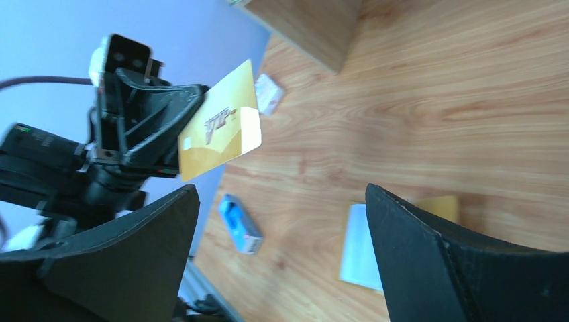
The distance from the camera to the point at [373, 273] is 0.317 m.
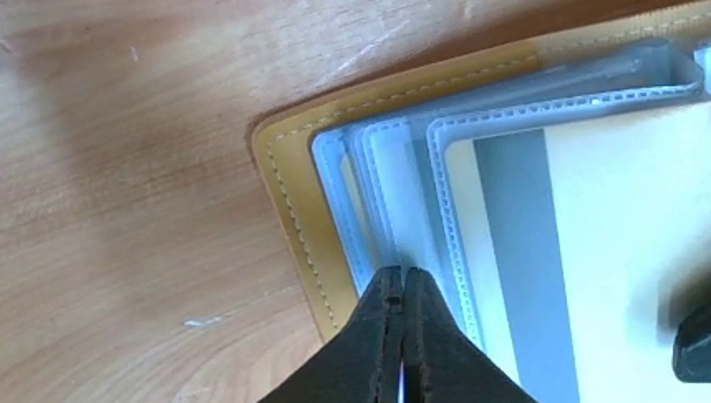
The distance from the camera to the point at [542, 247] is 0.137 m.
